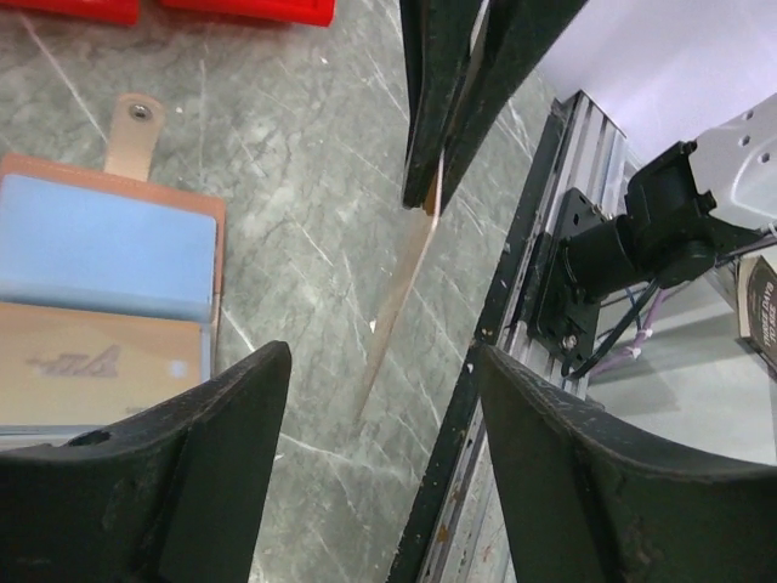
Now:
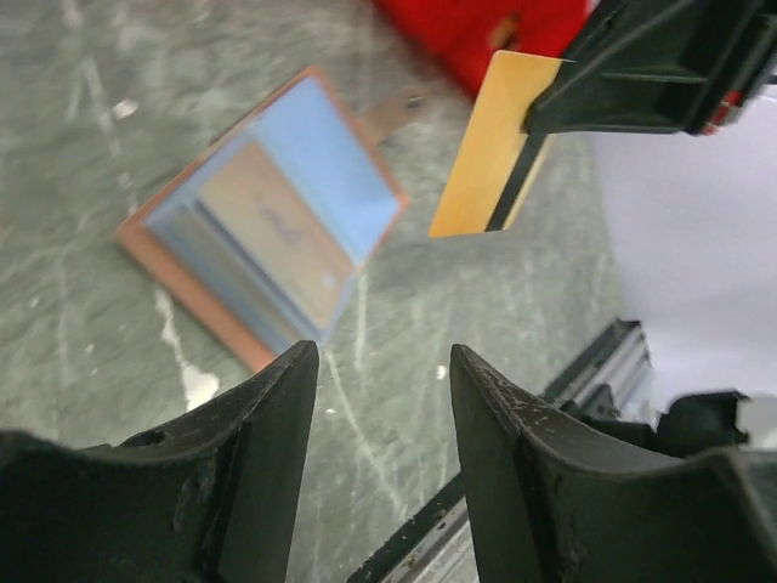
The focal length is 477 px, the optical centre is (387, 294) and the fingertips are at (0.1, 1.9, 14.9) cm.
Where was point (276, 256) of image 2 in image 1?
[95, 400]
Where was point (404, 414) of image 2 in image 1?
[361, 398]
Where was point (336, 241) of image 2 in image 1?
[164, 316]
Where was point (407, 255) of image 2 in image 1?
[263, 251]
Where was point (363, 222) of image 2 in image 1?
[190, 267]
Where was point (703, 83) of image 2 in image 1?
out of view
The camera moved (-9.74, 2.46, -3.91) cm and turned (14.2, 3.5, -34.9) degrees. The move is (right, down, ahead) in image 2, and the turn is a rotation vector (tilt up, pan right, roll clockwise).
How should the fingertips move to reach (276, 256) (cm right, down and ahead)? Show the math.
In image 1: (95, 400)
Lens distortion: small
Without the rotation = (95, 400) rotated by (-14.2, -3.5, 34.9) degrees = (-3, 313)
Disparity in x = -3 - 276 = -279 px
Pixels from centre = -3 - 387 = -390 px
Depth = (focal length * move right - pixels from centre * move ahead) / disparity = (477 * (-9.74) - (-390) * (-3.91)) / (-279) = (-4645.98 - 1524.9) / (-279) = -6170.88 / (-279) = 22.1 cm
Right of the camera = (x - centre x) * depth / focal length = (276 - 387) * 22.1 / 477 = -5.1 cm
Down from the camera = (y - centre y) * depth / focal length = (256 - 294) * 22.1 / 477 = -1.8 cm
Offset = (right, down, depth) - fingertips = (-5.1, -1.8, 22.1) - (0.1, 1.9, 14.9) = (-5.2, -3.7, 7.2) cm
Between the fingers? no
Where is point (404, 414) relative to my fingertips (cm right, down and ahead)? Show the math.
In image 1: (361, 398)
Lens distortion: small
Without the rotation = (361, 398) rotated by (-14.2, -3.5, 34.9) degrees = (233, 478)
Disparity in x = 233 - 404 = -171 px
Pixels from centre = 233 - 387 = -154 px
Depth = (focal length * move right - pixels from centre * move ahead) / disparity = (477 * (-9.74) - (-154) * (-3.91)) / (-171) = (-4645.98 - 602.14) / (-171) = -5248.12 / (-171) = 30.7 cm
Right of the camera = (x - centre x) * depth / focal length = (404 - 387) * 30.7 / 477 = 1.1 cm
Down from the camera = (y - centre y) * depth / focal length = (414 - 294) * 30.7 / 477 = 7.7 cm
Offset = (right, down, depth) - fingertips = (1.1, 7.7, 30.7) - (0.1, 1.9, 14.9) = (1.0, 5.8, 15.8) cm
Between the fingers? no
